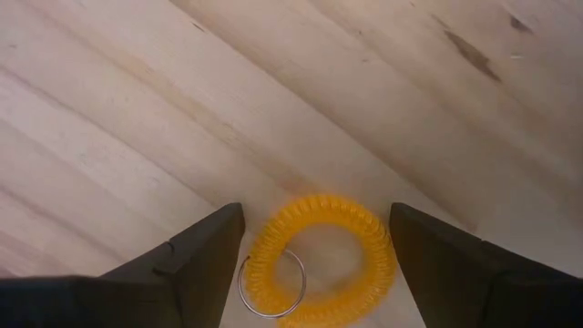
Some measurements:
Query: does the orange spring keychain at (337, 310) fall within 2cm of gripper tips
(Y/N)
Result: N
